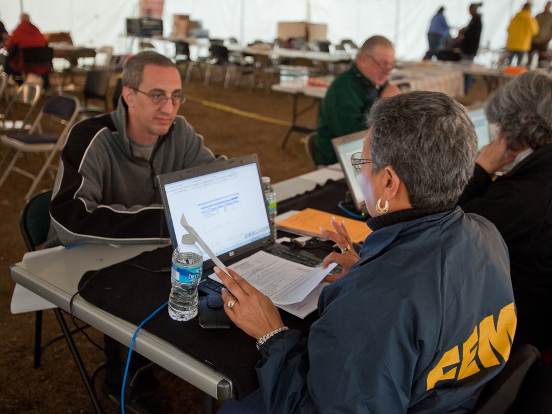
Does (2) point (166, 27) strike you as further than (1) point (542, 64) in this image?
Yes

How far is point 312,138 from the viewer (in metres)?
3.59

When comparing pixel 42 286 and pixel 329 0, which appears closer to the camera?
pixel 42 286

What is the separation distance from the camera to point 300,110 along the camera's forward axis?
9133 millimetres

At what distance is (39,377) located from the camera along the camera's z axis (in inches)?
87.7

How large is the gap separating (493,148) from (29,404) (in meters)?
2.17

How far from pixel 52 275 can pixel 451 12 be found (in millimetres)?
14146

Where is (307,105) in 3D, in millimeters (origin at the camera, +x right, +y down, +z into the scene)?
(587, -1915, 9601)

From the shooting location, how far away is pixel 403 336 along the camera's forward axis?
0.94 meters

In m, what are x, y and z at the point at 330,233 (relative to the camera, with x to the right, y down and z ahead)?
(0.18, 0.08, 1.65)

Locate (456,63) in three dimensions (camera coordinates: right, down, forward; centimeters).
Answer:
(317, -254, 893)

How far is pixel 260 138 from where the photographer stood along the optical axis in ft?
22.2

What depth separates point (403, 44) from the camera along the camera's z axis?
14186 millimetres

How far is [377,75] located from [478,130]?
0.79m

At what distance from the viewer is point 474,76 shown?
544 inches

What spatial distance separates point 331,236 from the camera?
5.40 feet

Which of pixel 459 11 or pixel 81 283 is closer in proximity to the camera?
pixel 81 283

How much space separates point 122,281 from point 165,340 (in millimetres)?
346

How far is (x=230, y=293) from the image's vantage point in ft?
4.20

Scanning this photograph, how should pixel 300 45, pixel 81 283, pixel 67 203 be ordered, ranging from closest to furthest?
pixel 81 283 → pixel 67 203 → pixel 300 45

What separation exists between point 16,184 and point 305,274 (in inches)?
153

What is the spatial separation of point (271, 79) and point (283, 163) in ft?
23.0

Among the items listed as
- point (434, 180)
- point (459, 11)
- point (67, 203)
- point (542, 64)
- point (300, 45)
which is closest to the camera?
point (434, 180)
